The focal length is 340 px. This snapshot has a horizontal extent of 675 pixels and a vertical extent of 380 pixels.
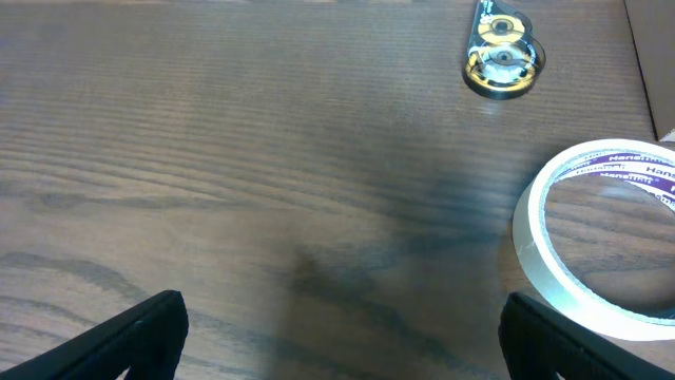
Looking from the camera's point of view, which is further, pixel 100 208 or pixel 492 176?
pixel 100 208

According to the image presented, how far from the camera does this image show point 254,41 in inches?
10.51

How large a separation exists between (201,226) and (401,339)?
12.8 centimetres

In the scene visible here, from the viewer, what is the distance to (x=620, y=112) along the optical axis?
19.9 centimetres

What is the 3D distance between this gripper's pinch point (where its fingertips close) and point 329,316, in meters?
0.08

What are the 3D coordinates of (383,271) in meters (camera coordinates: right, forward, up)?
(0.022, 0.178, -0.042)

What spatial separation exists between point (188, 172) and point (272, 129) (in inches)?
2.41

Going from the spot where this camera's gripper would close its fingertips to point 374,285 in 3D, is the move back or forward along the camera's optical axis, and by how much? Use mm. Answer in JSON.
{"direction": "forward", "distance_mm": 80}

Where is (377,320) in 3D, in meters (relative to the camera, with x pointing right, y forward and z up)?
(0.018, 0.168, -0.064)

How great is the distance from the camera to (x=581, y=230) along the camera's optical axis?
17.3cm

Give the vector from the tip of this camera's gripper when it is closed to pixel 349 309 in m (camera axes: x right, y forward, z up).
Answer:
(0.005, 0.077, -0.026)

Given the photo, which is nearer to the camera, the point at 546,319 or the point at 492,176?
the point at 546,319

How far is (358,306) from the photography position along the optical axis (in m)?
0.17

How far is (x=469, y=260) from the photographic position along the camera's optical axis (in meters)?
0.17

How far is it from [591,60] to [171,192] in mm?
282

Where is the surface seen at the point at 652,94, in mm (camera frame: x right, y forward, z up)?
(182, 198, 56)

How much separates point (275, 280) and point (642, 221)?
0.19m

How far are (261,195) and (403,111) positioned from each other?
0.10 m

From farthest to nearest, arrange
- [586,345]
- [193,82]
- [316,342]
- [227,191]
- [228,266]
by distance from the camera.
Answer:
[193,82], [227,191], [228,266], [316,342], [586,345]

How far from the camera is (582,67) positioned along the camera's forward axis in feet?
0.71

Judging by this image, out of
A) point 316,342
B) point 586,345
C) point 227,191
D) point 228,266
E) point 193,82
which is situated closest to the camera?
point 586,345

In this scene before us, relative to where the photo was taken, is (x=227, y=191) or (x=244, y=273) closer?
(x=244, y=273)

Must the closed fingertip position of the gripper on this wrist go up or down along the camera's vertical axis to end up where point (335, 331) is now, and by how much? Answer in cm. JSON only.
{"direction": "down", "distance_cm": 3.6}

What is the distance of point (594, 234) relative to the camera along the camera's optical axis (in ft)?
0.56

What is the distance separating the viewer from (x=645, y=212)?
0.17 meters

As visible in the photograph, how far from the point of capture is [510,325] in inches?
3.54

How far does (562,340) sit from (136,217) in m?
0.22
